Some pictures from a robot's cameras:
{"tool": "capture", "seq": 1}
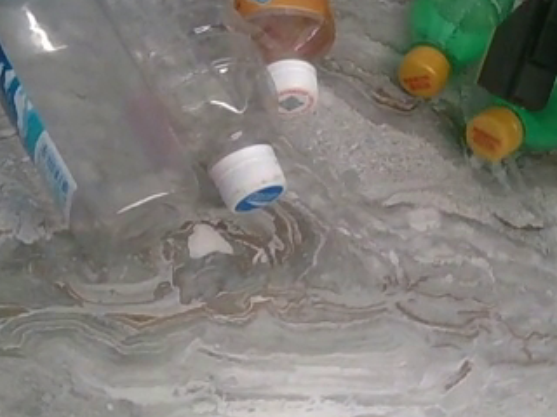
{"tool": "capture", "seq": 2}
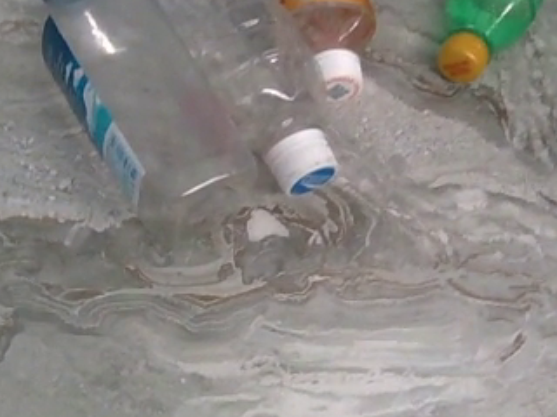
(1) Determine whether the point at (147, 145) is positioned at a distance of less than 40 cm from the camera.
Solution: yep
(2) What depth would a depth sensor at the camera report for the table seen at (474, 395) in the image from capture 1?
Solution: 34.8 cm
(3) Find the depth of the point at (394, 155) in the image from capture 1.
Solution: 40.8 cm
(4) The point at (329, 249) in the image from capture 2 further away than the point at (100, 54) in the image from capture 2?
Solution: yep
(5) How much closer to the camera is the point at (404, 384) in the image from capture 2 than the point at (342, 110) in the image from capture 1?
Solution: 8.2 cm
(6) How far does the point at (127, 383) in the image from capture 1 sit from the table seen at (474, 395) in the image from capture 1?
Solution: 17.7 cm
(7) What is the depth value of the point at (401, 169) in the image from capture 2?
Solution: 39.5 cm
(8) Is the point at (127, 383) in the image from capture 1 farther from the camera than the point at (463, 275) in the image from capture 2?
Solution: nope
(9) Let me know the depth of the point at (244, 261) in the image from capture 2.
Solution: 33.4 cm
